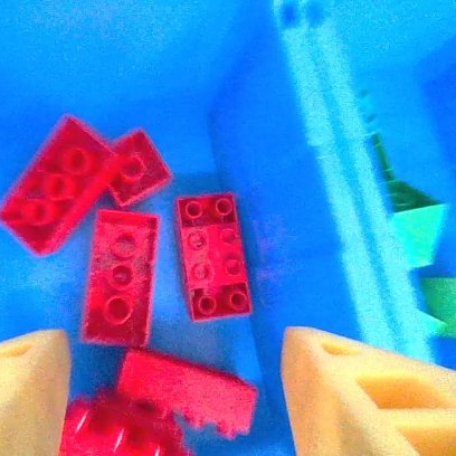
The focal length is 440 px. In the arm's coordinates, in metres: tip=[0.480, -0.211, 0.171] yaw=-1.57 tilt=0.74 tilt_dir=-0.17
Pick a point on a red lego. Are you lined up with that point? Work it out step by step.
Red lego: pixel (208, 395)
Going straight down, the gripper lands at: (134, 332)
Gap right in the picture ≈ 0.034 m
Gap up in the picture ≈ -0.027 m
Picture right, in the arm's axes = (cos(yaw), sin(yaw)) = (cos(-1.57), sin(-1.57)) = (0.001, -1.000)
Picture up, in the arm's axes = (-sin(yaw), cos(yaw)) = (1.000, 0.001)
Move = gap right · picture right + gap up · picture up = 0.034 · (0.001, -1.000) + (-0.027) · (1.000, 0.001) = (-0.027, -0.034) m
Target = tip + move = (0.480, -0.211) + (-0.027, -0.034) = (0.453, -0.245) m
Distance to move = √((-0.027)² + (-0.034)²) = 0.043 m
Lined up (within 0.02 m)? 0.043 ≥ 0.02, so no
